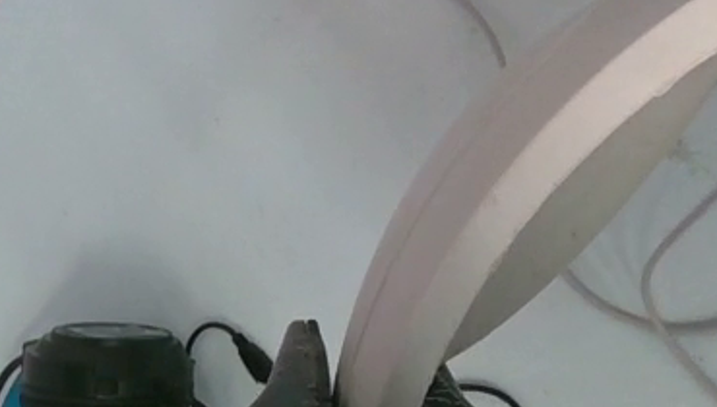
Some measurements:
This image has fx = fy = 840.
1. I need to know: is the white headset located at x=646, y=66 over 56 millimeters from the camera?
yes
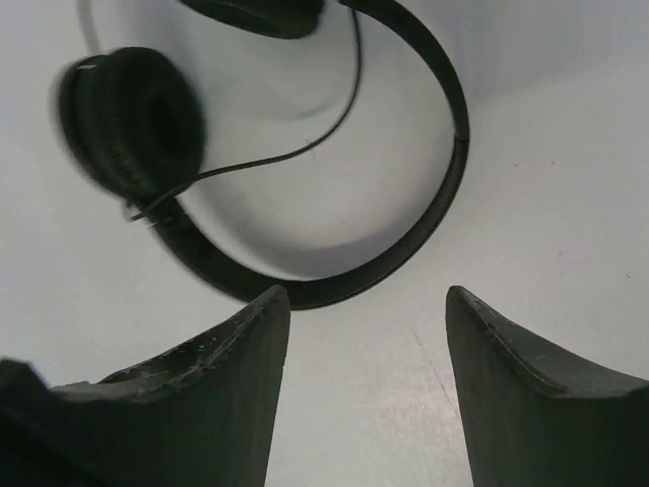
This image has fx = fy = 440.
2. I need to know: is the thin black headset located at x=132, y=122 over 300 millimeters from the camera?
no
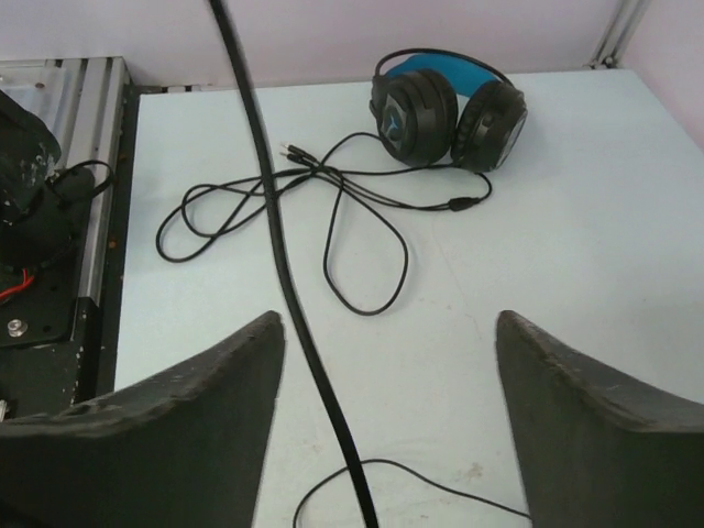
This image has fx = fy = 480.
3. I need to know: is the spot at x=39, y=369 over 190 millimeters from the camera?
yes
